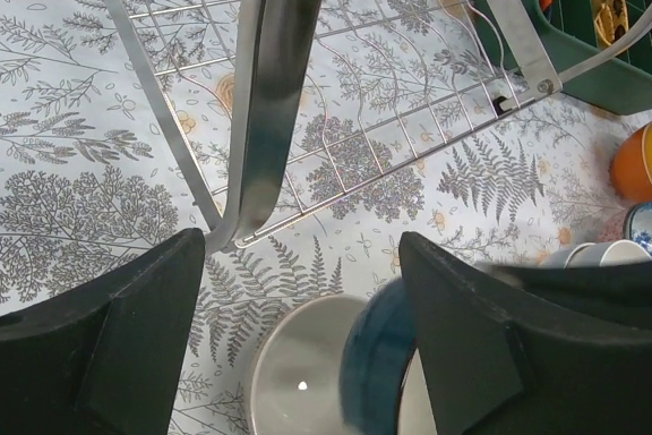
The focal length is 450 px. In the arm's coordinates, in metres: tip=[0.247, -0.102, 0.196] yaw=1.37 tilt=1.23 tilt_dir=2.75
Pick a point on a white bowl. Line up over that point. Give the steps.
White bowl: pixel (619, 252)
Spot straight below the gripper: (178, 283)
Offset right in the image ~ 0.348 m
Offset up in the image ~ 0.033 m
Image right, in the arm's axes = (cos(yaw), sin(yaw)) = (cos(1.37), sin(1.37)) = (0.199, 0.980)
Image up, in the arm's axes = (-sin(yaw), cos(yaw)) = (-0.980, 0.199)
Move = offset right * image right + offset up * image up = 0.348 * (0.199, 0.980) + 0.033 * (-0.980, 0.199) = (0.037, 0.348) m
New position = tip + move = (0.247, -0.102) + (0.037, 0.348) = (0.284, 0.246) m
Distance to move = sqrt(0.037**2 + 0.348**2) = 0.350 m
Lined up already (within 0.02 m)? 0.350 >= 0.02, so no
